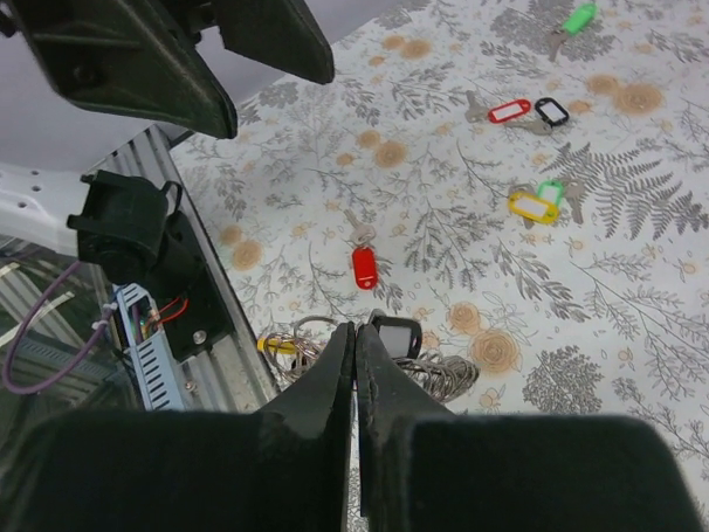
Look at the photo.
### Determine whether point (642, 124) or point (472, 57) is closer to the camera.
point (642, 124)

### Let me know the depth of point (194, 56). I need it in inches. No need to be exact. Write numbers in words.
five inches

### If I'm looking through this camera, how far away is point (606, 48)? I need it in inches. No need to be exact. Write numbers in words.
twenty inches

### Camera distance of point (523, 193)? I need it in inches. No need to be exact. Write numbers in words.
eighteen inches

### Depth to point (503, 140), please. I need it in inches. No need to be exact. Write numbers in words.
twenty inches

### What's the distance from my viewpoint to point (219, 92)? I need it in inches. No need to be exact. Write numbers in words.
five inches

